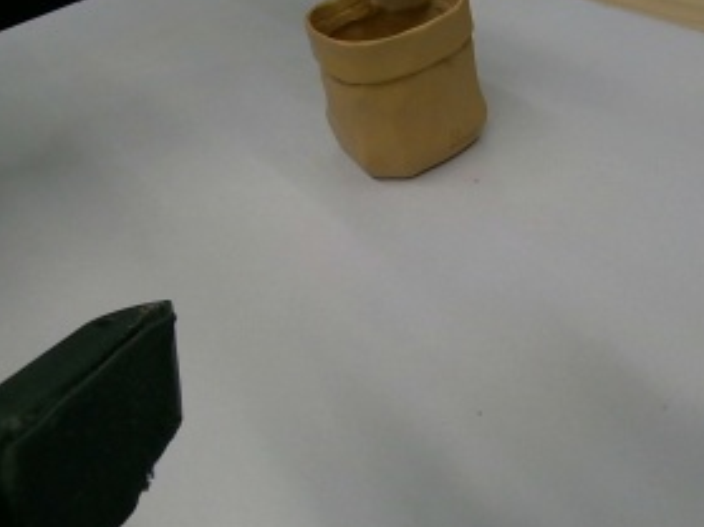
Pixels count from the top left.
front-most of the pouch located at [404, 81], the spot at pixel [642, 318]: The spot at pixel [642, 318]
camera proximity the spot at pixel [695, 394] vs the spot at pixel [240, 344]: The spot at pixel [695, 394]
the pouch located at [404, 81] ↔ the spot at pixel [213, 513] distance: 7.6 inches
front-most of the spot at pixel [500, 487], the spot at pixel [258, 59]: The spot at pixel [500, 487]
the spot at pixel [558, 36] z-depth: 13.8 inches
